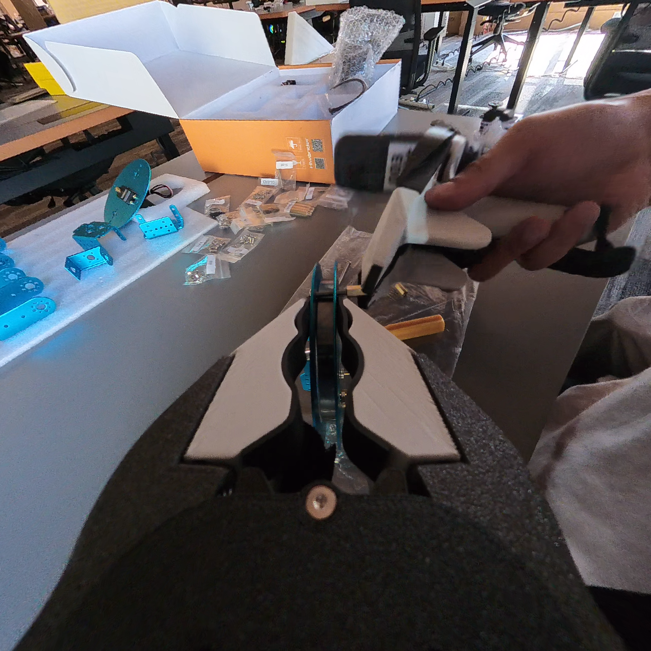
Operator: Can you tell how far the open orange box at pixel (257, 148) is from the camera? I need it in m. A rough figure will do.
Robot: Somewhere near 0.44 meters.
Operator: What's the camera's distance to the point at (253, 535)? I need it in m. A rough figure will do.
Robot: That's 0.05 meters.
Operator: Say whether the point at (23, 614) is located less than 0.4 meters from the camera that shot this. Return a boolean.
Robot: True
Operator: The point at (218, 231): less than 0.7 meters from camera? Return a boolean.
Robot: True
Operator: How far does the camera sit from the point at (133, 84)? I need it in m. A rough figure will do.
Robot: 0.45 meters, roughly.
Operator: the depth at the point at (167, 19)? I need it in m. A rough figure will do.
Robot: Its depth is about 0.65 meters.
